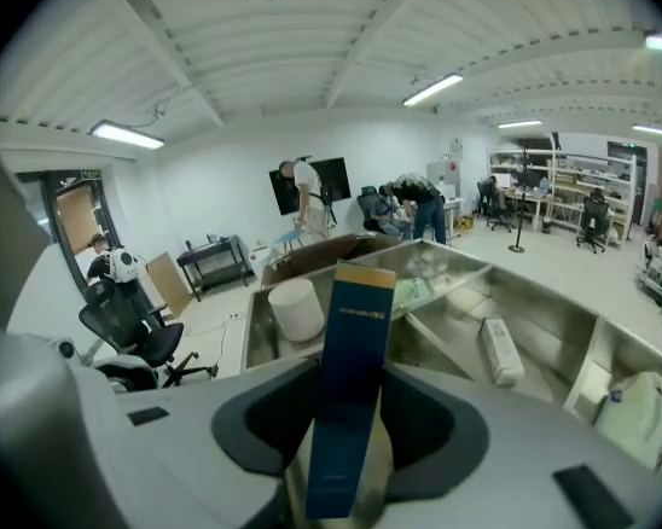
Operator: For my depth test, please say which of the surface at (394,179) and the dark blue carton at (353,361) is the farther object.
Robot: The surface at (394,179).
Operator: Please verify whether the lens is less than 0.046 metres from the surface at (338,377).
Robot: No.
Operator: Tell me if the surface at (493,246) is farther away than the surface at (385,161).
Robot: No.
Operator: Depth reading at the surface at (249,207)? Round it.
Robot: Around 2.9 metres.
